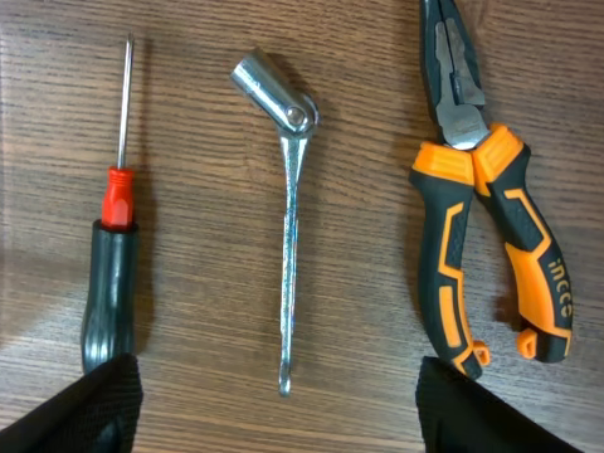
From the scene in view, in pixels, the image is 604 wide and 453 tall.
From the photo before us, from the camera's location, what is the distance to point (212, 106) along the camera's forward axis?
0.158 metres

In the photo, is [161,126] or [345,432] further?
[345,432]

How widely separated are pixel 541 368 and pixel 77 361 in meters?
0.222

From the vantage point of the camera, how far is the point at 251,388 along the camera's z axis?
0.648 ft

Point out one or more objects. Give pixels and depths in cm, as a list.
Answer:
- orange pliers [526,229]: 15.6 cm
- red-and-black screwdriver [112,272]: 16.1 cm
- socket wrench [288,215]: 16.5 cm

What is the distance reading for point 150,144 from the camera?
0.531 feet

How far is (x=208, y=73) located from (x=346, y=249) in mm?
91

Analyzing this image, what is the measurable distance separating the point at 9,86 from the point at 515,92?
0.198 m

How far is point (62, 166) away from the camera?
164mm

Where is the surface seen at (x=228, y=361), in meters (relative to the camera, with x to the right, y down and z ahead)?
(-0.035, 0.065, 0.193)

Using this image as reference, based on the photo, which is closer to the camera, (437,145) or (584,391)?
(437,145)

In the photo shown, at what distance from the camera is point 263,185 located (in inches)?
6.61

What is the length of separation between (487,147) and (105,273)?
0.502 feet

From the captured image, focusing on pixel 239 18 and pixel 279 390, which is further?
pixel 279 390

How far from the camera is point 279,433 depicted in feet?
0.677

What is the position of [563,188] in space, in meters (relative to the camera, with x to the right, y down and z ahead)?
(0.106, -0.016, 0.171)

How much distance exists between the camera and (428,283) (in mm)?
164

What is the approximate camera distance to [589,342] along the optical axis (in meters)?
0.193
